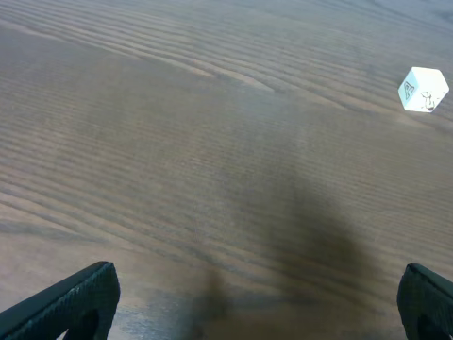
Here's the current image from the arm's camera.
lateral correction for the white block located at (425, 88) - right
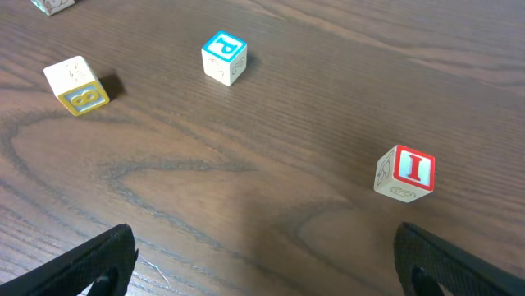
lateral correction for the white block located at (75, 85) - left
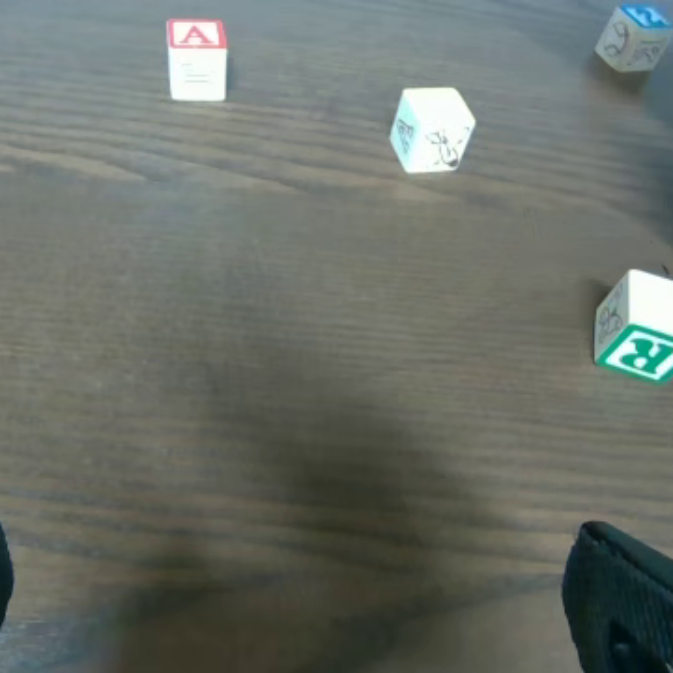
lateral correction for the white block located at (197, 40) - left
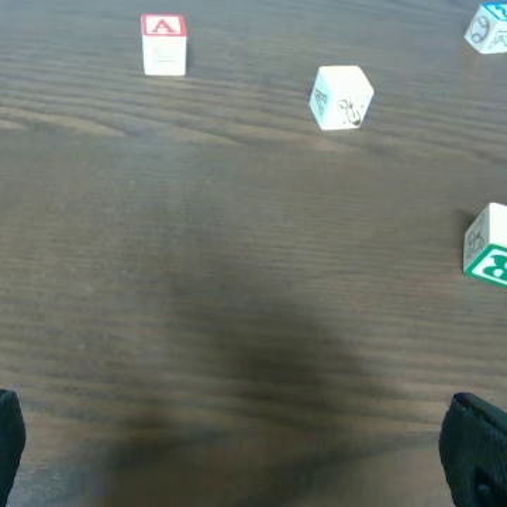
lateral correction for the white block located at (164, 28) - left
